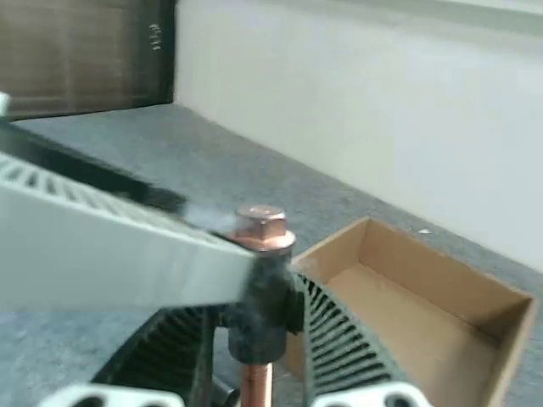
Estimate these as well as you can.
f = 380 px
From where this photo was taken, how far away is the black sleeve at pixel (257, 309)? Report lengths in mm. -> 110 millimetres.
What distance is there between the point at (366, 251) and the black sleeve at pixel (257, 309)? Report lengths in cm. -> 27.3 centimetres.
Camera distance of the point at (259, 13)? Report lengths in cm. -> 57.0 centimetres.
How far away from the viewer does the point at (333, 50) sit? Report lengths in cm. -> 50.5 centimetres.
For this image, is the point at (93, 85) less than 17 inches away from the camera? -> Nope.
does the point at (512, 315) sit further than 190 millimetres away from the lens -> Yep.
